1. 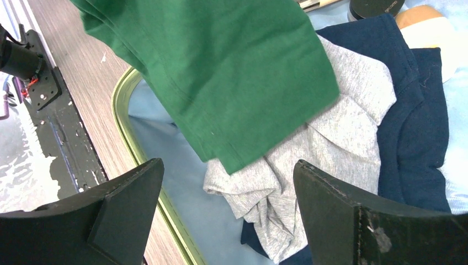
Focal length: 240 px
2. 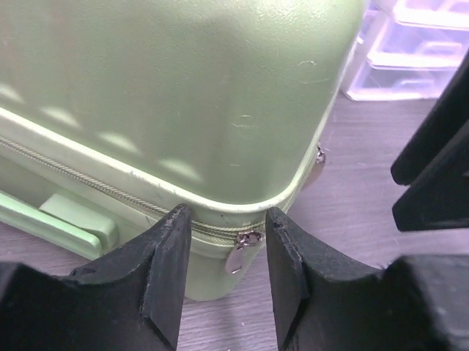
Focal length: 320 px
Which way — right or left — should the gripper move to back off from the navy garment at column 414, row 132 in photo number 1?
Left
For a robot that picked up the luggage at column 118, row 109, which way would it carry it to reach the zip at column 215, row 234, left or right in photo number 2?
Right
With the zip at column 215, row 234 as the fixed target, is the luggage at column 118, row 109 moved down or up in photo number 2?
Down
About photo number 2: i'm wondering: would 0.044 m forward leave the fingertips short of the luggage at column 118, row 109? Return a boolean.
False
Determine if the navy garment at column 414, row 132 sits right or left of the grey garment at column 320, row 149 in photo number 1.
Right
